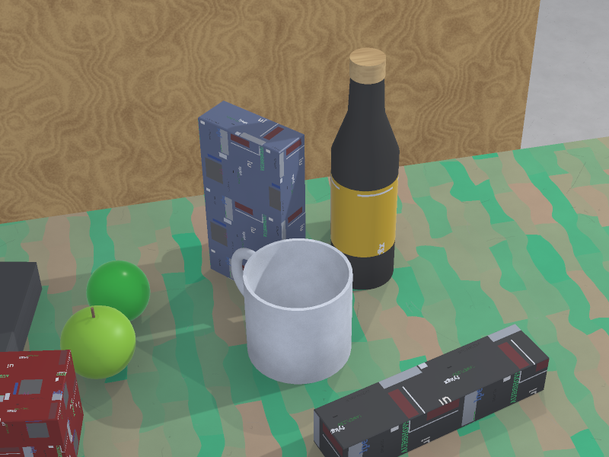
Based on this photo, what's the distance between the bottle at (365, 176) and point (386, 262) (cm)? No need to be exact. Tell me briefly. Approximately 11 cm.
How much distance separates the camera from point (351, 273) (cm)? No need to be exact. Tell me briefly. I'd estimate 93 cm.
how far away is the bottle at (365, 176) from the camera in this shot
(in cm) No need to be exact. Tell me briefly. The camera is 96 cm from the bottle at (365, 176).
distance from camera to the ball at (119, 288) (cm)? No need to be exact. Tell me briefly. Its depth is about 97 cm.
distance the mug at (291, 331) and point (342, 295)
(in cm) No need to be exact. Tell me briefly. approx 5 cm
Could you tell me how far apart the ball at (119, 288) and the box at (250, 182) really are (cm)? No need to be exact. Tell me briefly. About 15 cm apart.
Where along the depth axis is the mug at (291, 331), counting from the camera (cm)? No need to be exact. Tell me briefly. Roughly 91 cm from the viewpoint.
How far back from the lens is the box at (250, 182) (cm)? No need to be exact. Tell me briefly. I'd say 96 cm.
